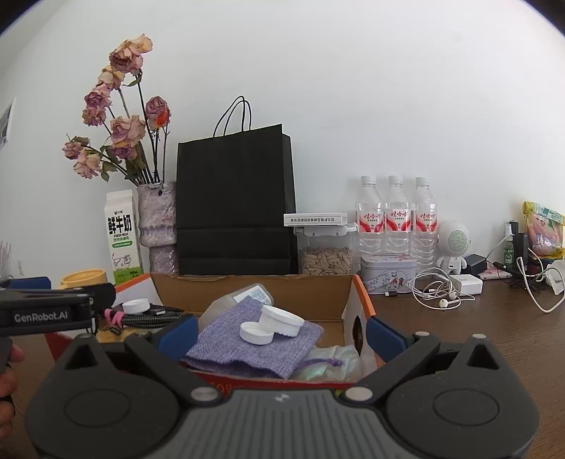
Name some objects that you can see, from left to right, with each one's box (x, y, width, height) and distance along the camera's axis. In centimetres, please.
1. dried pink rose: [62, 141, 21, 19], 49.1 cm
2. dried pink rose: [73, 148, 29, 31], 44.9 cm
3. dried pink rose: [82, 107, 24, 19], 45.1 cm
4. dried pink rose: [84, 83, 28, 25], 37.6 cm
5. dried pink rose: [98, 65, 27, 25], 41.0 cm
6. milk carton: [105, 190, 38, 95], 52.0 cm
7. dried pink rose: [110, 115, 35, 33], 43.3 cm
8. cardboard box: [116, 274, 266, 120], 35.5 cm
9. dried pink rose: [145, 96, 25, 35], 42.8 cm
10. purple cloth: [183, 297, 140, 82], 18.7 cm
11. white plastic cap: [240, 322, 34, 23], 21.1 cm
12. clear plastic food container: [294, 223, 63, 53], 49.3 cm
13. clear plastic water bottle: [355, 175, 29, 91], 53.3 cm
14. white plastic cap: [361, 175, 15, 10], 52.9 cm
15. clear plastic water bottle: [385, 175, 27, 80], 51.1 cm
16. white plastic cap: [388, 175, 15, 10], 52.0 cm
17. clear plastic water bottle: [411, 177, 26, 94], 50.6 cm
18. white plastic cap: [415, 177, 14, 9], 50.5 cm
19. white power adapter: [449, 274, 34, 21], 39.8 cm

